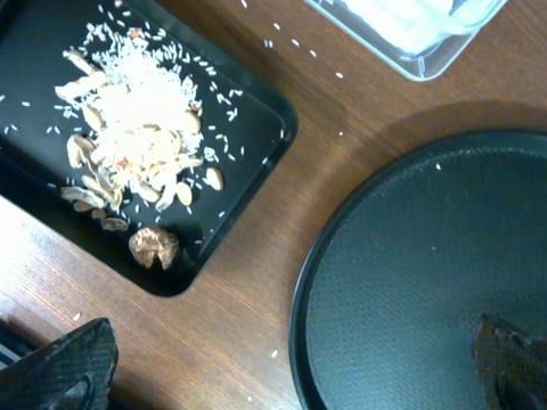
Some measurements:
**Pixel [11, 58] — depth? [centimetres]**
32.1 cm

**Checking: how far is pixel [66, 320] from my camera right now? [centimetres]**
34.7 cm

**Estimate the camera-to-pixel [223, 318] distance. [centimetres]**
34.2 cm

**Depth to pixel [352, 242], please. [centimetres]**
32.7 cm

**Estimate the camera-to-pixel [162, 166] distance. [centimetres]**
32.2 cm

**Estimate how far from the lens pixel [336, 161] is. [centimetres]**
32.3 cm

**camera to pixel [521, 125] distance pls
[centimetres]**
31.3 cm

